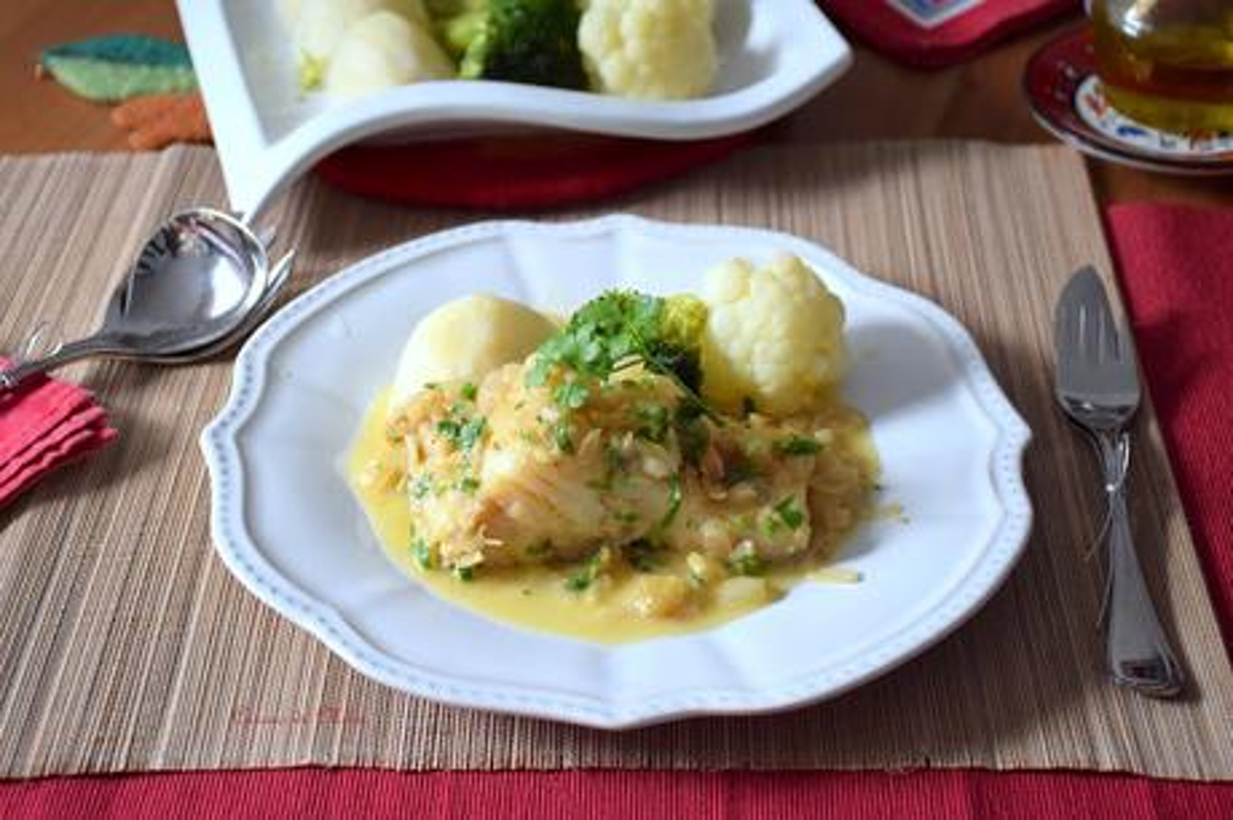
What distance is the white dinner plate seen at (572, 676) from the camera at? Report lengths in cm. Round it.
About 70cm
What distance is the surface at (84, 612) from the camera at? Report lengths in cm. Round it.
About 76cm
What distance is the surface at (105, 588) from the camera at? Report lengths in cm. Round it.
About 77cm
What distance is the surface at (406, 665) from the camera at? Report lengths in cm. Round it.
About 69cm
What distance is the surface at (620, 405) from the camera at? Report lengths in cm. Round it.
About 74cm
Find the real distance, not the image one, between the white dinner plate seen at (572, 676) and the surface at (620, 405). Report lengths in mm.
About 94mm
